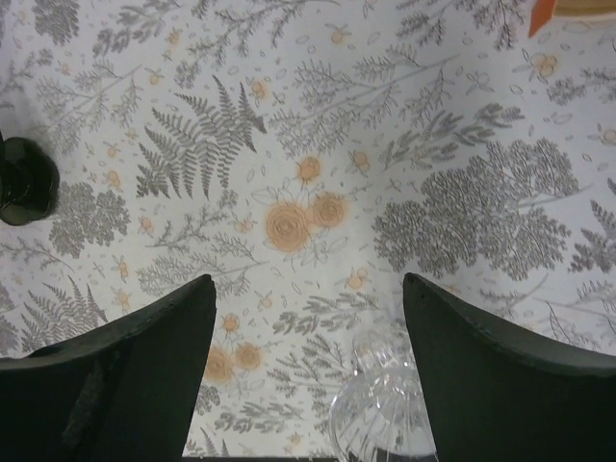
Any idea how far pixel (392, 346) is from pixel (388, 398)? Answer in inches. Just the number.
2.1

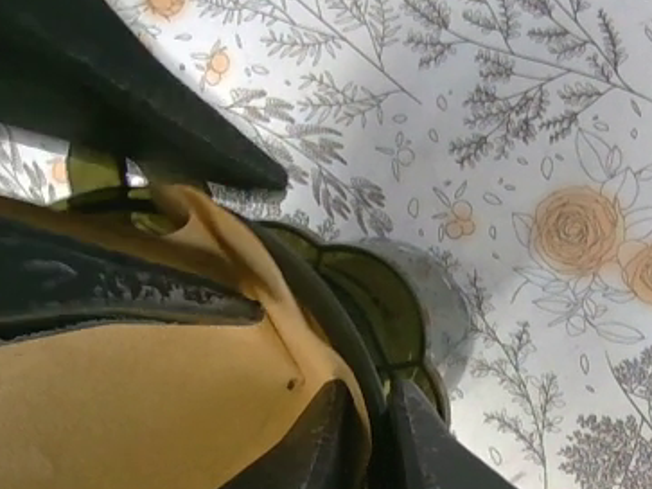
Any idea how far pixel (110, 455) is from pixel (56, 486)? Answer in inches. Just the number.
0.5

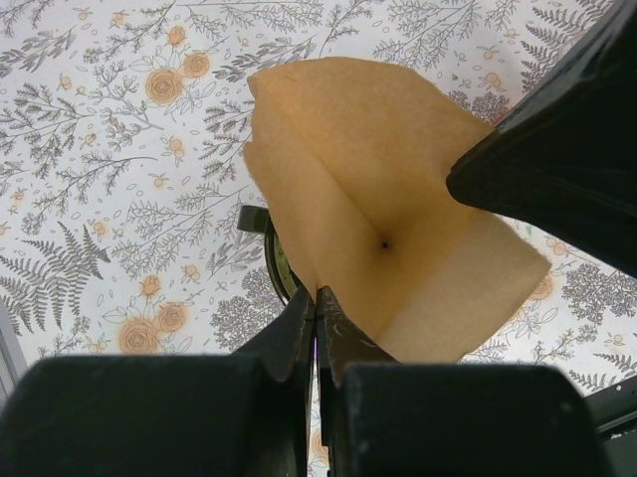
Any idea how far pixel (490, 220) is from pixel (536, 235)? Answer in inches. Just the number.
11.0

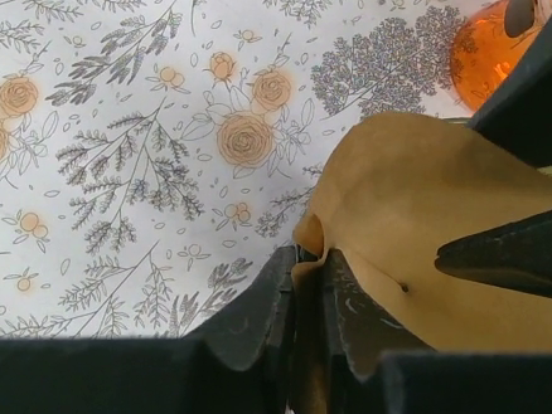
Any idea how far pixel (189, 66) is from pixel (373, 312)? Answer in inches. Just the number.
11.8

